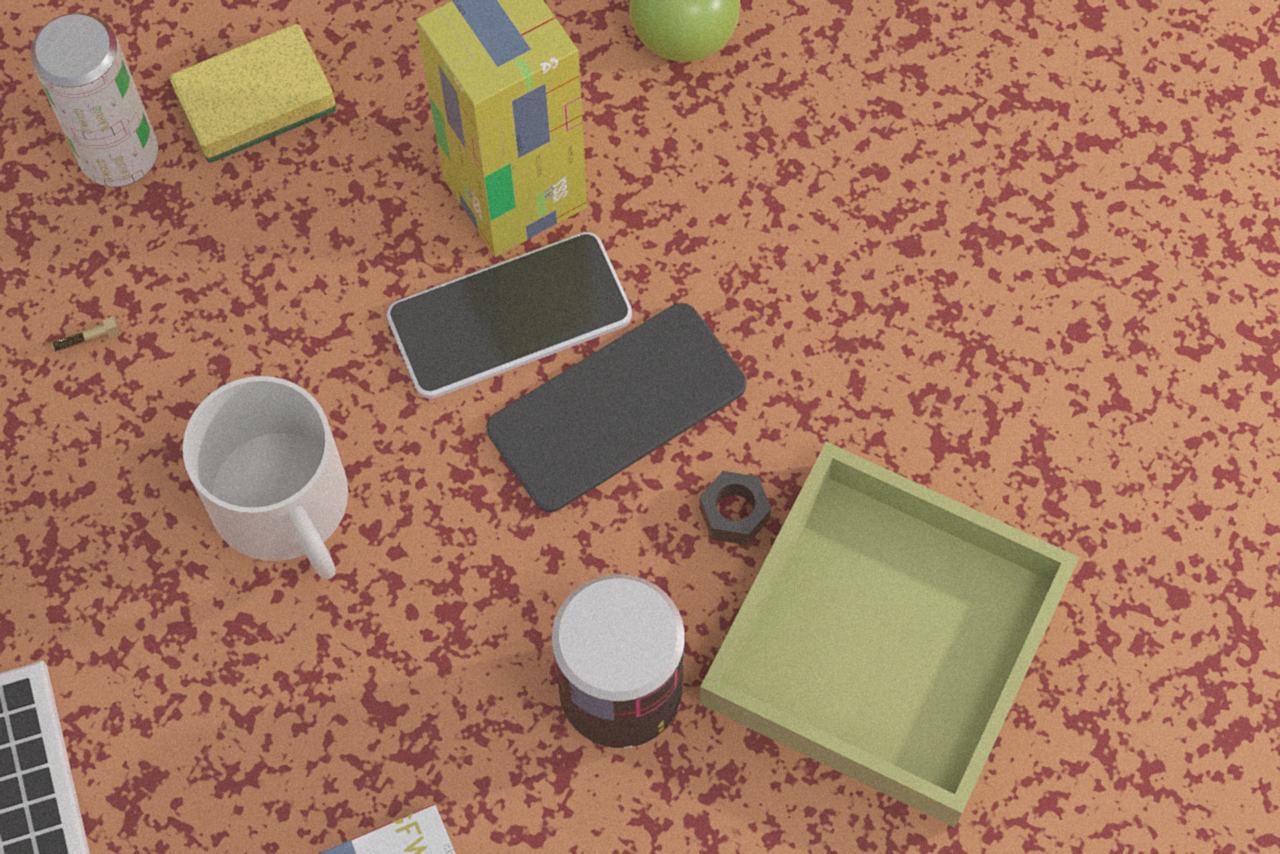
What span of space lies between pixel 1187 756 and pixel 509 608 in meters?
0.415

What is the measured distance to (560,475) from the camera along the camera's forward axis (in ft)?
4.710

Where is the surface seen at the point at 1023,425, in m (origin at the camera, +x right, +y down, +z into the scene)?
(0.241, -0.001, 1.456)

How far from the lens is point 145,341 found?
148.2cm

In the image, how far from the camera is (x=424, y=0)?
1.580m

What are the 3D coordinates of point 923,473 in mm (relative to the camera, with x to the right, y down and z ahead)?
(177, 29, 1444)

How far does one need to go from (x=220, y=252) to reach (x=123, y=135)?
97 mm

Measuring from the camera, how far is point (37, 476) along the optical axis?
144.6cm

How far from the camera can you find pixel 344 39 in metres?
1.569

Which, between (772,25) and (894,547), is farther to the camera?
(772,25)

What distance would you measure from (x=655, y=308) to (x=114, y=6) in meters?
0.435

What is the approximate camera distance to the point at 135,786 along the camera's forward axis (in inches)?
53.91

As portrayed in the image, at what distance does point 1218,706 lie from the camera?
1384mm

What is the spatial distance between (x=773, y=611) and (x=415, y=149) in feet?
1.303

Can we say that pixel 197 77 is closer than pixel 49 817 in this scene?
No

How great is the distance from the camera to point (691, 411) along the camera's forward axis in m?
1.452

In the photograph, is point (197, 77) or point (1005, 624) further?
point (197, 77)
